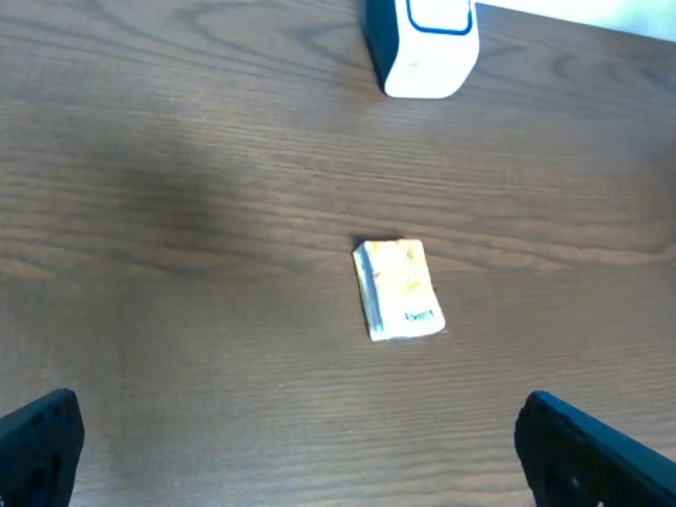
Distance of point column 569, row 372 from the lens?
[a] 41.3 cm
[b] 79.2 cm
a
Point column 506, row 206 is further than point column 471, row 404 by how much?
[a] 9.6 cm
[b] 16.6 cm
[c] 5.6 cm
a
How far into the scene is point column 54, row 21, counting from the camera?
[a] 18.3 cm
[b] 70.2 cm
[c] 35.9 cm
c
Identify whichever of point column 404, row 178 and point column 480, row 448 lies farther from the camera.
[a] point column 480, row 448
[b] point column 404, row 178
b
Give an estimate of the distance between point column 54, row 21 and point column 506, row 206.
[a] 23.6 cm
[b] 43.8 cm
b
